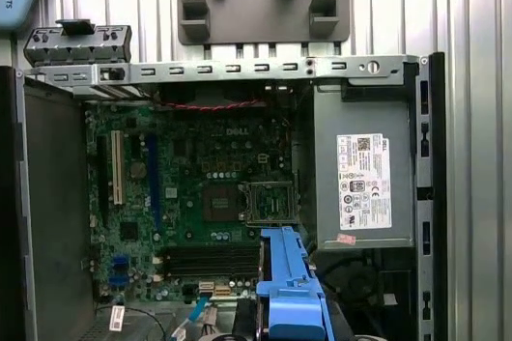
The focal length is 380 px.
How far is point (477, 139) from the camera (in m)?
0.47
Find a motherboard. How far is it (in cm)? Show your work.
Pixel: (188, 184)
Endpoints: (90, 202), (296, 202)
Size in pixels = 296 - 90 = 206 px
Real size ≈ 24.4 cm
Distance = focal length * real size / size in pixels = 380 * 24.4 / 206 = 45.0 cm
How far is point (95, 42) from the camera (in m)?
0.33
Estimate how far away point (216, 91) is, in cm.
30.7
